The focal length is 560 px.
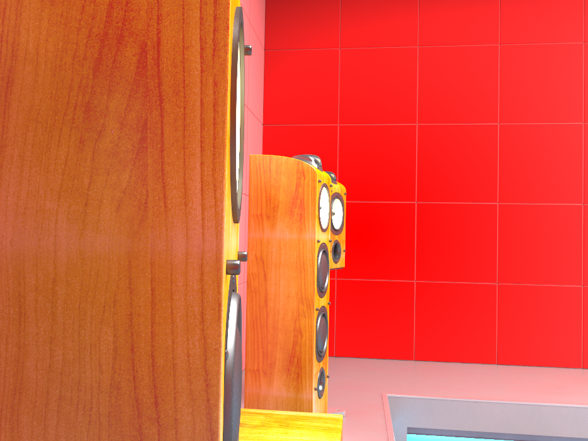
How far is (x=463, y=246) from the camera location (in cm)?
351

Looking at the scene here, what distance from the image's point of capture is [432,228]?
354 centimetres

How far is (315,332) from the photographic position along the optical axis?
1.76 meters

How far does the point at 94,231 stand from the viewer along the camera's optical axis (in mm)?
325

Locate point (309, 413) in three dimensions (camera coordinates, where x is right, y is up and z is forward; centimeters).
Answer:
(4, -46, 132)

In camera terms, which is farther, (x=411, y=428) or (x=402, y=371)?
(x=402, y=371)

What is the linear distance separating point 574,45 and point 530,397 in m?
2.15

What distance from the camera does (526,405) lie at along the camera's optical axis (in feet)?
8.80

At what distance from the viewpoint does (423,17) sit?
3.58m

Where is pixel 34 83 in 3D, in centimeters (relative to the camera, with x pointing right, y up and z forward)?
(-15, 8, 32)

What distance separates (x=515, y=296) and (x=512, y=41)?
5.22ft

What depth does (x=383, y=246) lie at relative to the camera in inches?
141

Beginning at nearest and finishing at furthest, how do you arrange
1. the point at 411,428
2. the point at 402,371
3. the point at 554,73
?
the point at 411,428 < the point at 402,371 < the point at 554,73

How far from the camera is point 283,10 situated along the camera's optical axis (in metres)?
3.68

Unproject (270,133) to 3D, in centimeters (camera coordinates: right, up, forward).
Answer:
(-16, 58, 367)

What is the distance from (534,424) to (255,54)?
8.25 feet

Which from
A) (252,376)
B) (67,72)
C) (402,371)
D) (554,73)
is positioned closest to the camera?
(67,72)

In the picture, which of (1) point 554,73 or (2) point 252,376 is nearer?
(2) point 252,376

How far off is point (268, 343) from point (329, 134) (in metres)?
2.10

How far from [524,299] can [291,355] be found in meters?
2.22

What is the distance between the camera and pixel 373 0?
3618 millimetres

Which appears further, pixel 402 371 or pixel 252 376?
pixel 402 371

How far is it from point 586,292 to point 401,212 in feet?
3.96
